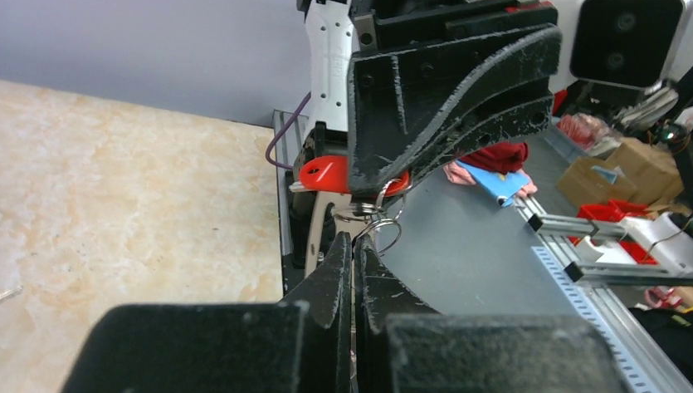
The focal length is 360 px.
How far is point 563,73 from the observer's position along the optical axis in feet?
0.624

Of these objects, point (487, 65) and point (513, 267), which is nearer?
point (487, 65)

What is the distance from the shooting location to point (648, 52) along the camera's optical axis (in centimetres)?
16.3

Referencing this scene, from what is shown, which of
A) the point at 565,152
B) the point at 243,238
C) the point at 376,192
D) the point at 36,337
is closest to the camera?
the point at 376,192

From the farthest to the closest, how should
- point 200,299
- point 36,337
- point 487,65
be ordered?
1. point 200,299
2. point 36,337
3. point 487,65

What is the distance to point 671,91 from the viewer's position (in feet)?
9.633

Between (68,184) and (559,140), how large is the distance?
162.09 inches

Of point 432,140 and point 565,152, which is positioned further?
point 565,152

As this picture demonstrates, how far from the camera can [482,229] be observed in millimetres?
651

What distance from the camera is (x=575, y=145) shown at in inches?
134.94

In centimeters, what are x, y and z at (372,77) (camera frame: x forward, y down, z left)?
(17.6, -5.9, -1.3)

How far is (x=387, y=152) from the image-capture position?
0.477ft

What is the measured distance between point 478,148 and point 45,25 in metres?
0.714

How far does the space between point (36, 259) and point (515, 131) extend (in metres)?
0.460

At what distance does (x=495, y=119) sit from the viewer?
0.576 feet

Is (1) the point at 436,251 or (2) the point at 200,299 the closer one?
(2) the point at 200,299

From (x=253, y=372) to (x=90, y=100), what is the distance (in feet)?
2.375

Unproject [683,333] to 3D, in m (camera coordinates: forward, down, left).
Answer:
(0.661, 0.261, -0.641)

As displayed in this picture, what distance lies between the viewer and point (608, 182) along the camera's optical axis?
2.539 meters

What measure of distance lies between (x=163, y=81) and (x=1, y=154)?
0.275m

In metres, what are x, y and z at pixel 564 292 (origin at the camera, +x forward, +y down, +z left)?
(0.587, 0.161, -0.365)

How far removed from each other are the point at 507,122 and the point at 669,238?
0.799m

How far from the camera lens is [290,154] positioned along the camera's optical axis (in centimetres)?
65.3
